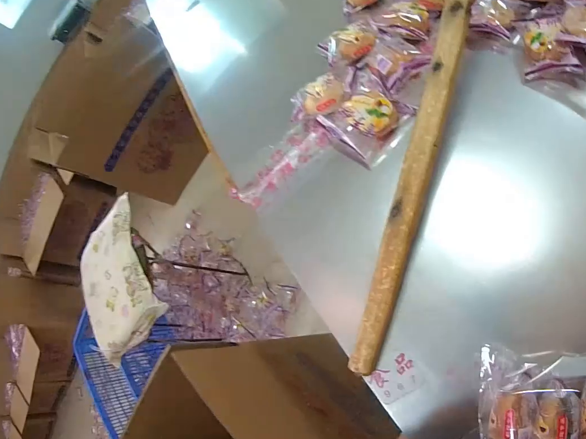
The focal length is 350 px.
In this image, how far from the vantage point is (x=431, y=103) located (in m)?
0.32

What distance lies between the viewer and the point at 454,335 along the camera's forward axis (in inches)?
35.07

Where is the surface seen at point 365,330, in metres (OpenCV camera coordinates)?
(0.069, 0.107, 0.320)

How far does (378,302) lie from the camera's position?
0.32m

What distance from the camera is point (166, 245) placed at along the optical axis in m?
1.49

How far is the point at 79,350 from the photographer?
3.983ft

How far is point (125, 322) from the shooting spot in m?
0.80

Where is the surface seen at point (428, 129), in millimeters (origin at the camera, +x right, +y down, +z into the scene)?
(127, -91, 314)

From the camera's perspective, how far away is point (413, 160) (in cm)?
31.7

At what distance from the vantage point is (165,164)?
4.510ft

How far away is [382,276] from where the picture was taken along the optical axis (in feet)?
1.04
